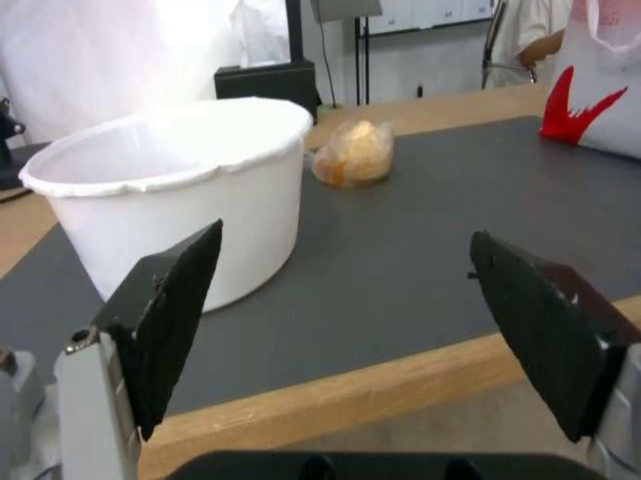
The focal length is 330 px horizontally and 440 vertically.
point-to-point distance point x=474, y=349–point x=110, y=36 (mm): 811
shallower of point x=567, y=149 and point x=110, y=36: point x=567, y=149
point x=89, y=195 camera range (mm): 192
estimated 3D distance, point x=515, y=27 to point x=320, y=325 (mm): 2367
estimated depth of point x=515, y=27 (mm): 1969
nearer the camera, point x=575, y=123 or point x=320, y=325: point x=320, y=325
